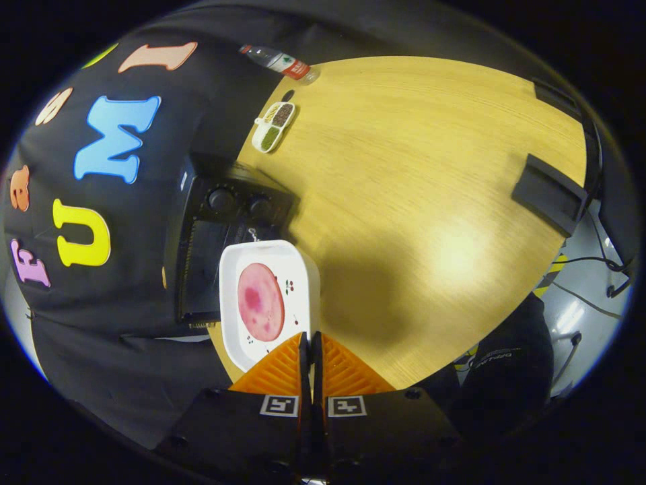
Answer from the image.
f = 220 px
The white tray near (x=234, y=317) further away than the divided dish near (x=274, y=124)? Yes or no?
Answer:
No.
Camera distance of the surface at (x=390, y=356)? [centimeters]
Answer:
Its depth is about 22.6 cm.
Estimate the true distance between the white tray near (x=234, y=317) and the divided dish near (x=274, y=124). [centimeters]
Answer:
I get 45.0 cm.
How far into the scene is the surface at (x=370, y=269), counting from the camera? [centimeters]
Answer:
About 26.5 cm.
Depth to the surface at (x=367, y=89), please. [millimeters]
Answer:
The depth is 274 mm.
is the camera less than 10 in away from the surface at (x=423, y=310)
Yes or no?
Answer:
Yes.
